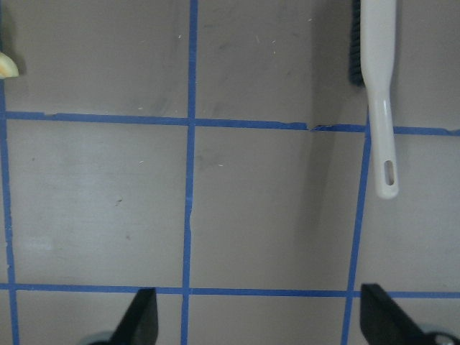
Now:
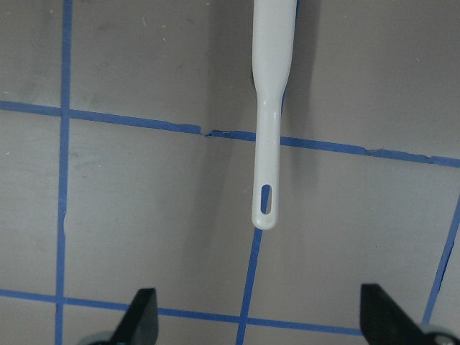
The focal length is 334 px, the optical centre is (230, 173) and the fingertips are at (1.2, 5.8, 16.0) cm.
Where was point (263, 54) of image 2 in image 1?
[371, 54]
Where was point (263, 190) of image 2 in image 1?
[386, 165]
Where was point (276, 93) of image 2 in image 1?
[385, 85]
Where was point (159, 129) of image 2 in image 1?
[272, 129]
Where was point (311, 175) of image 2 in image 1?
[403, 156]
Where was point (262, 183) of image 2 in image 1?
[384, 160]
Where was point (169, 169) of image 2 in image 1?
[281, 163]
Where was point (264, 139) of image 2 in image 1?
[380, 124]
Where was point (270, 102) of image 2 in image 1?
[381, 93]
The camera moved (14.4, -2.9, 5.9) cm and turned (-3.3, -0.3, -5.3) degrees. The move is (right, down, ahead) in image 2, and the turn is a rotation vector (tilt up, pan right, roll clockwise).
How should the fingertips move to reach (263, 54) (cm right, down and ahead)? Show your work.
Same point in image 1: (371, 54)
Lens distortion: small
Corrected for the turn = (371, 54) rotated by (3.3, 0.3, 5.3) degrees = (388, 46)
Shift in x = 388 - 263 = 125 px
Pixels from centre = 388 - 230 = 158 px
Depth = (focal length * move right - pixels from centre * move ahead) / shift = (334 * 14.4 - 158 * 5.9) / 125 = (4809.6 - 932.2) / 125 = 3877.4 / 125 = 31.0 cm
Right of the camera = (x - centre x) * depth / focal length = (263 - 230) * 31.0 / 334 = 3.1 cm
Down from the camera = (y - centre y) * depth / focal length = (54 - 173) * 31.0 / 334 = -11.0 cm
From the fingertips = (right, down, depth) - fingertips = (3.1, -11.0, 31.0) - (1.2, 5.8, 16.0) = (1.9, -16.8, 15.0) cm
Between the fingers? no
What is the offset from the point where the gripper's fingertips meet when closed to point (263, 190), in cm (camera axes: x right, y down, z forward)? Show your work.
Same point in image 1: (386, 165)
Lens distortion: small
Corrected for the turn = (386, 165) rotated by (3.3, 0.3, 5.3) degrees = (389, 160)
Shift in x = 389 - 263 = 126 px
Pixels from centre = 389 - 230 = 159 px
Depth = (focal length * move right - pixels from centre * move ahead) / shift = (334 * 14.4 - 159 * 5.9) / 126 = (4809.6 - 938.1) / 126 = 3871.5 / 126 = 30.7 cm
Right of the camera = (x - centre x) * depth / focal length = (263 - 230) * 30.7 / 334 = 3.0 cm
Down from the camera = (y - centre y) * depth / focal length = (190 - 173) * 30.7 / 334 = 1.6 cm
From the fingertips = (right, down, depth) - fingertips = (3.0, 1.6, 30.7) - (1.2, 5.8, 16.0) = (1.8, -4.2, 14.7) cm
Between the fingers? no
